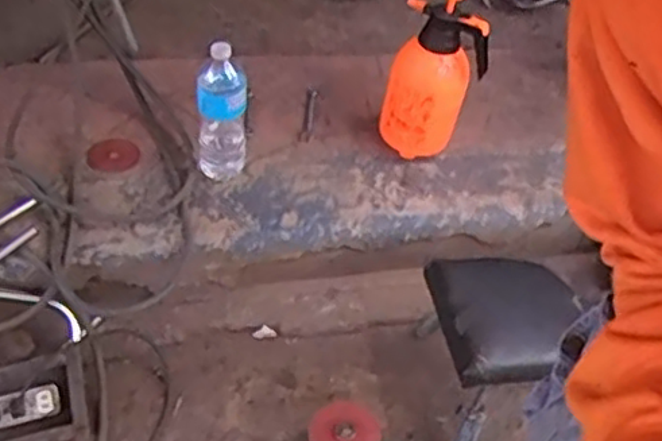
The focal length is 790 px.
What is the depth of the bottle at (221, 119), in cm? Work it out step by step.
Endpoints: (221, 40), (221, 181)
Real size: about 22.4 cm
Size in pixels = 181 - 40 = 141 px
Depth = focal length * real size / size in pixels = 790 * 22.4 / 141 = 125.5 cm
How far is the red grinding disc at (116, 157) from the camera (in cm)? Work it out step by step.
Endpoints: (85, 154), (141, 154)
Real size: about 9.4 cm
Size in pixels = 141 - 85 = 56 px
Depth = focal length * real size / size in pixels = 790 * 9.4 / 56 = 132.6 cm
